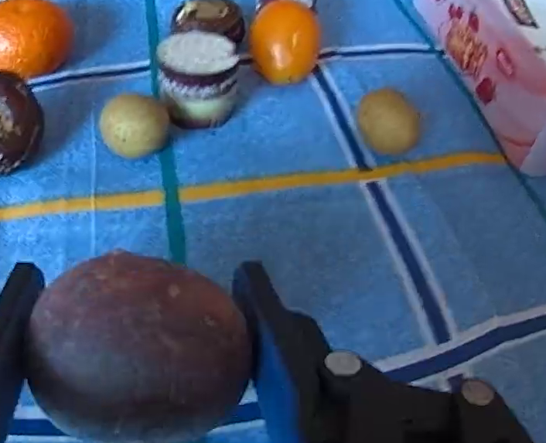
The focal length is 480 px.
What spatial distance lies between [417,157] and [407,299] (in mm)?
70

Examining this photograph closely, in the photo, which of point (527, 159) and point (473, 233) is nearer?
point (473, 233)

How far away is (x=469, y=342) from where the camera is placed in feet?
0.463

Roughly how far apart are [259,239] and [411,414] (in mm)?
95

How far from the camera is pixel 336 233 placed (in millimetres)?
167

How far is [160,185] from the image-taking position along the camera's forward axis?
171 millimetres

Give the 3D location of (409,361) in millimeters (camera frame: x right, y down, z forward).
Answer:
(44, 43, 138)

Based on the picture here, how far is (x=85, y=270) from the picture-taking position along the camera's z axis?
89 mm

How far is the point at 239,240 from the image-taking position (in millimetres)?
161

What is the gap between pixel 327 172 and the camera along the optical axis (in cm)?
18.4

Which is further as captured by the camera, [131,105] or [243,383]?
[131,105]

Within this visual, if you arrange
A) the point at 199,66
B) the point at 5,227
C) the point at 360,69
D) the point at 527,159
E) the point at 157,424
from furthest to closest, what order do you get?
the point at 360,69 → the point at 527,159 → the point at 199,66 → the point at 5,227 → the point at 157,424

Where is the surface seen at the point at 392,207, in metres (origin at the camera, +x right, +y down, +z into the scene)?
(0.046, -0.004, 0.176)

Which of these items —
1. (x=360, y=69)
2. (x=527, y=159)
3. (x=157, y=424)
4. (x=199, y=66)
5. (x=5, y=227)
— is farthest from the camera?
(x=360, y=69)

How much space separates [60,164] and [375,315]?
0.424 ft

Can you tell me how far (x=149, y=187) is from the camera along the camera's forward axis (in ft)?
0.557

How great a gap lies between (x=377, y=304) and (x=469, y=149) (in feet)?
0.313

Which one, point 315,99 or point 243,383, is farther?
point 315,99

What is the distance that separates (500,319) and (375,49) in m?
0.157

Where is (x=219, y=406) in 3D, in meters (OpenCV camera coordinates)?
(-0.008, 0.036, 0.086)

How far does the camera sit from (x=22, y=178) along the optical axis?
164 millimetres

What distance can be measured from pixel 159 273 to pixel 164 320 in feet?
0.037

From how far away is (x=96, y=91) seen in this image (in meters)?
0.198
